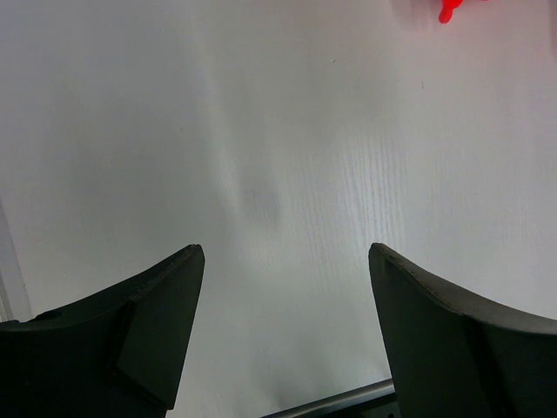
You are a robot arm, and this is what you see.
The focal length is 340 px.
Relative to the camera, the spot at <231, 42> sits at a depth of ten inches.
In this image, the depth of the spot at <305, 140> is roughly eleven inches.
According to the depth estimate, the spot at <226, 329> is eleven inches from the camera.
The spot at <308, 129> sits eleven inches from the camera.
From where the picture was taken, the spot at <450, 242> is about thirteen inches away.
